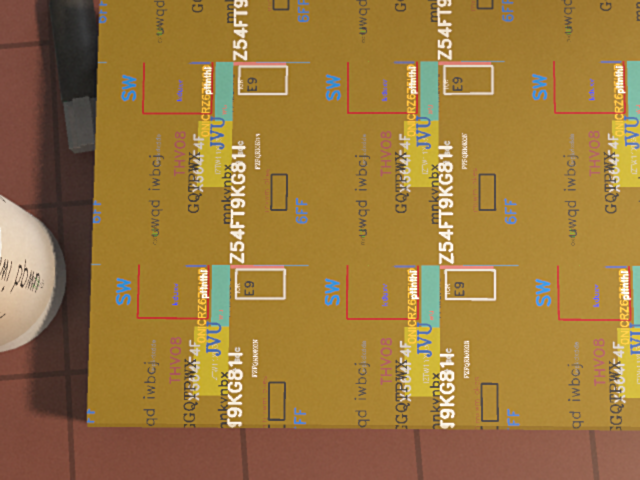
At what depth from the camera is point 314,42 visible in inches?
14.58

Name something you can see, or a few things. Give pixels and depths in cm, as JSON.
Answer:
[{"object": "plug", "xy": [77, 68], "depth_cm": 39.4}]

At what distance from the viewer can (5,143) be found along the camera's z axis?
1.331 feet

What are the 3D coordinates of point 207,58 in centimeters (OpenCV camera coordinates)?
(-3.2, -5.2, 37.1)

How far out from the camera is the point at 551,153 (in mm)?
364

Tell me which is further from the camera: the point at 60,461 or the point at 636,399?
the point at 60,461

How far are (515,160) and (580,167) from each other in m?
0.018

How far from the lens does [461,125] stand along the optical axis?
366 mm

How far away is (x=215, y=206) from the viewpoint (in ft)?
1.197

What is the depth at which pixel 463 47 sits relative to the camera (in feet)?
1.210

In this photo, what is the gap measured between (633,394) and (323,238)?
9.5 centimetres

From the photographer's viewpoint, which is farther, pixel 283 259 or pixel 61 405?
pixel 61 405

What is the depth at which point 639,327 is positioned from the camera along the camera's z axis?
14.03 inches

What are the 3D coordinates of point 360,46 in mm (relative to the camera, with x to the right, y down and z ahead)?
(12, -55, 370)

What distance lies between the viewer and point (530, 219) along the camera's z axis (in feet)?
1.186

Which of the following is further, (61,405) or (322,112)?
(61,405)

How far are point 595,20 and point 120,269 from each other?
151mm

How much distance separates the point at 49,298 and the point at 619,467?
17.6cm
